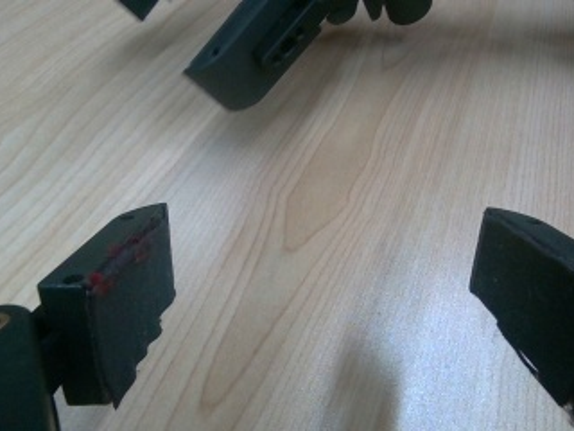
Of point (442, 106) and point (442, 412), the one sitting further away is point (442, 106).
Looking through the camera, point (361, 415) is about eleven centimetres away.
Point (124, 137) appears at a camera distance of seventeen centimetres.
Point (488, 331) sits thirteen centimetres from the camera.
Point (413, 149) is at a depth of eighteen centimetres.
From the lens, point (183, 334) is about twelve centimetres away.
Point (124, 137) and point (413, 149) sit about thirteen centimetres from each other.
